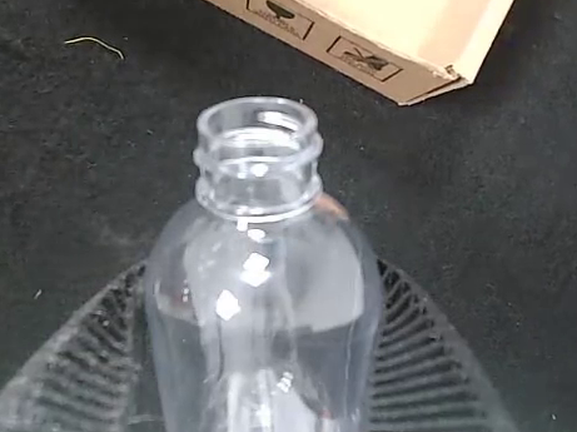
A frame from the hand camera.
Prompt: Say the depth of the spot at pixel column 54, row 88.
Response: 20.8 cm.

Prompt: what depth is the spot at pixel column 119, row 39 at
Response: 21.0 cm.

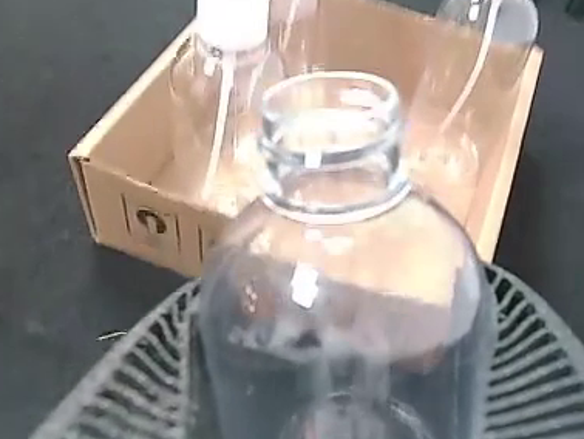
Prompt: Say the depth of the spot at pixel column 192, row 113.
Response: 25.1 cm.

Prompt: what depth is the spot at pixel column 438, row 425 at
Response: 10.2 cm.

